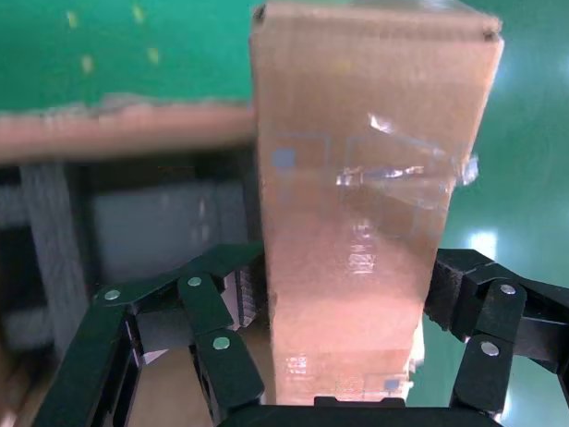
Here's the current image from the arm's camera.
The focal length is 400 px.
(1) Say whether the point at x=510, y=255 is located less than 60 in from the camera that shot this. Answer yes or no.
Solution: Yes
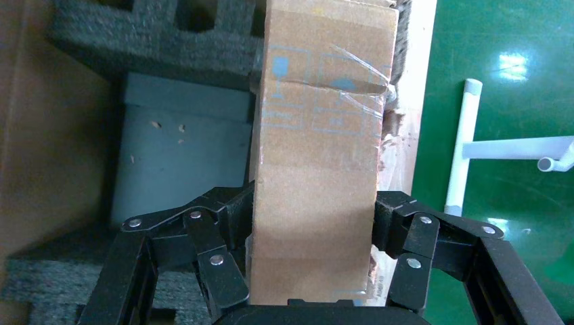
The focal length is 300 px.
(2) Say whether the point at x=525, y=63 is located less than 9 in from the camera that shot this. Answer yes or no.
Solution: No
